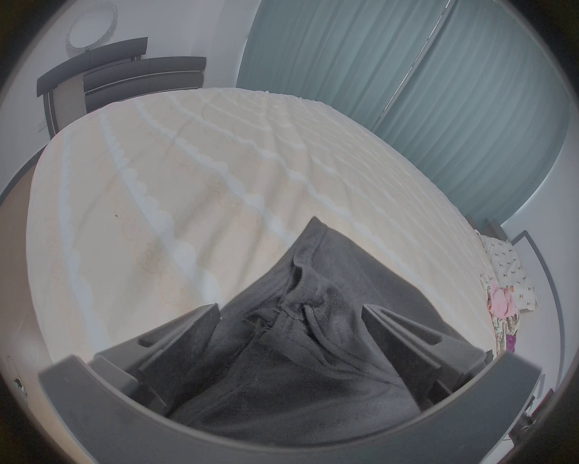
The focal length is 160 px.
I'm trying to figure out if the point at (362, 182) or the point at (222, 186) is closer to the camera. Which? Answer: the point at (222, 186)
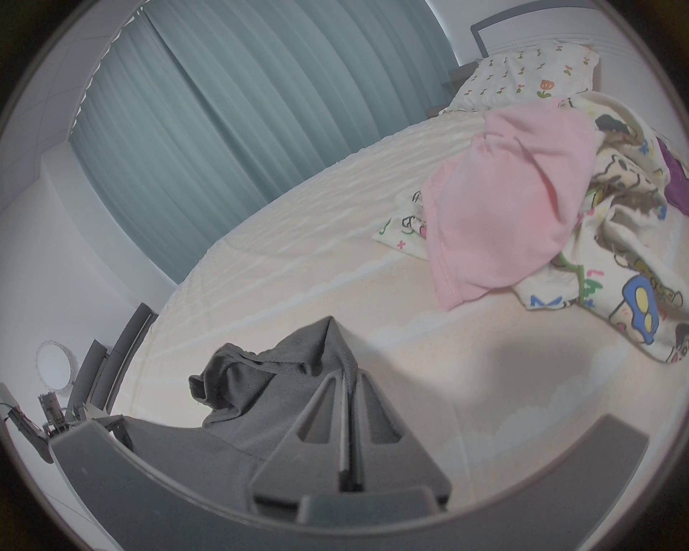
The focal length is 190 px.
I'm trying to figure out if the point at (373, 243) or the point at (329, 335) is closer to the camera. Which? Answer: the point at (329, 335)
